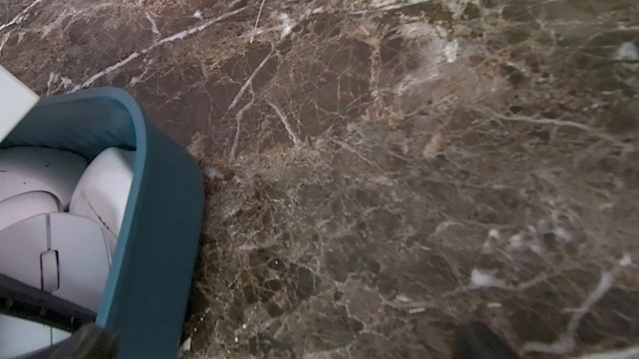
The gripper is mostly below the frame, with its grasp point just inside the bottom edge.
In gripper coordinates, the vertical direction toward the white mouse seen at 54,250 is down.
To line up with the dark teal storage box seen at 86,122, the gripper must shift left.
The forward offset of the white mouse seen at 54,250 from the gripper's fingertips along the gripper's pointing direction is 7.8 cm.
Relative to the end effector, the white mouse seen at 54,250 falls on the left.
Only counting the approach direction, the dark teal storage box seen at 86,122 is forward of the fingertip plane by 16.0 cm.
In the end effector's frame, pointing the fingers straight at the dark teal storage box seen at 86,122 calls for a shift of 12.1 cm to the left and 2.3 cm down.
